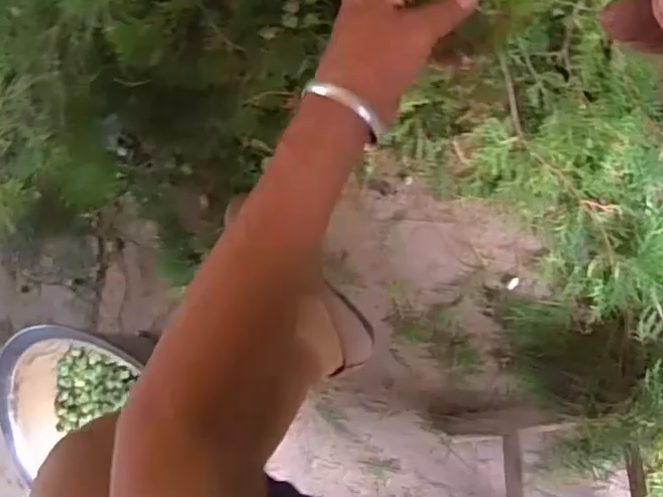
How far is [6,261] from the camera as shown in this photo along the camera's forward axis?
94.3 cm

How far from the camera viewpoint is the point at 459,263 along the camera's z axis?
26.23 inches

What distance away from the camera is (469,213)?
644mm

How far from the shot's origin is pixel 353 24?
0.33 meters

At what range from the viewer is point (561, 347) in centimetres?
64.1

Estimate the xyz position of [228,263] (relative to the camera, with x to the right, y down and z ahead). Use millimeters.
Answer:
(-51, 8, 307)

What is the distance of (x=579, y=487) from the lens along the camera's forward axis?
0.68 metres

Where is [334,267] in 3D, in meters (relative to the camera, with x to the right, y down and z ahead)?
(0.004, 0.022, 0.728)

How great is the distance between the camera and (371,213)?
68.8 cm

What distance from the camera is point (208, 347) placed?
11.45 inches

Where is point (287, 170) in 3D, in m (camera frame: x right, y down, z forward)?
(-0.023, -0.040, 0.329)

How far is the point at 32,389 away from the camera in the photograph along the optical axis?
842 mm

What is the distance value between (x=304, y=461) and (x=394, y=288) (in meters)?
0.29
